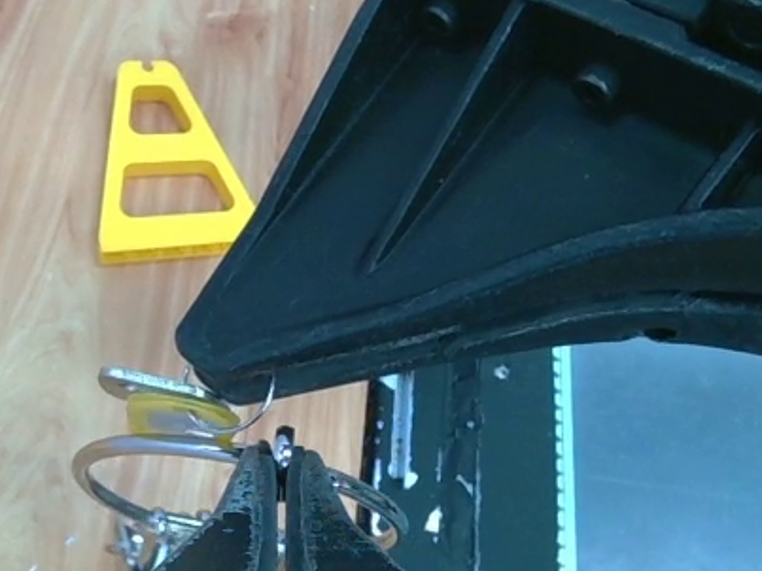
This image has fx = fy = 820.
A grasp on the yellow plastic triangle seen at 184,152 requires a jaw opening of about 2.8 inches.
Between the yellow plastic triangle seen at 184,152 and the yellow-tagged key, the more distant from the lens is the yellow plastic triangle.
